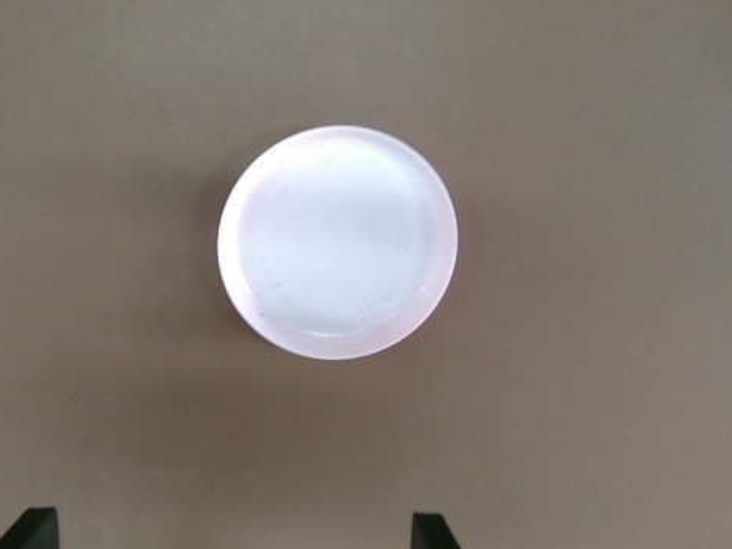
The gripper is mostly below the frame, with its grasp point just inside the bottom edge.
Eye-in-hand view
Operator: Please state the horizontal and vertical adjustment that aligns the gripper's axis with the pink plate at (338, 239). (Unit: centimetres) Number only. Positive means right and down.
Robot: [6.1, -7.7]
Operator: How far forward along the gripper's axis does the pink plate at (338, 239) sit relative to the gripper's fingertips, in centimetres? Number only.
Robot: 32.6
